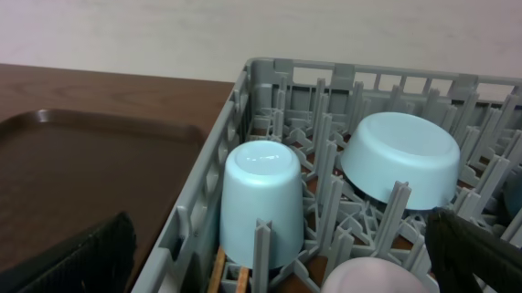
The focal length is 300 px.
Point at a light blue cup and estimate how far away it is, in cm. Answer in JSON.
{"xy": [262, 186], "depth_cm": 20.7}
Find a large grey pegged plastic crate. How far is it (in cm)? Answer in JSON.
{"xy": [506, 127], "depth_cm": 46.8}
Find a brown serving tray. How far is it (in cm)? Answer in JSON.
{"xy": [79, 166], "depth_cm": 36.4}
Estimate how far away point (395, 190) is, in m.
0.240
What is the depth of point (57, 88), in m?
0.556
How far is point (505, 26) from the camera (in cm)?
52.9
